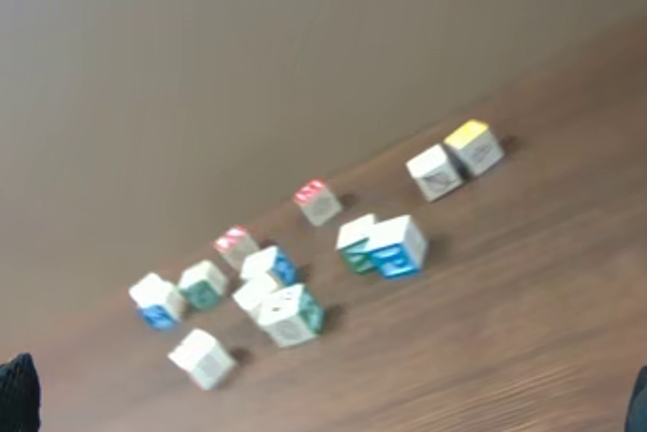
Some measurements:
1. How far must you still advance to be level with the football cube at column 291, row 312? A rough figure will do.
28 centimetres
2. Relative to the gripper, how far over to the left or right is the football cube at column 291, row 312? A rough figure will do.
left: 3 centimetres
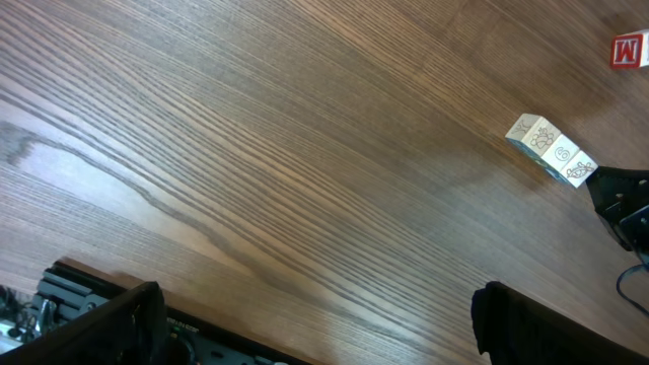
3. How far must you still advance to be level with the red-rimmed cube at column 630, row 55? A rough figure will do.
27 centimetres
4. Relative to the gripper, how far over to the left or right is the red-rimmed cube at column 630, row 55? A rough figure will do.
right: 29 centimetres
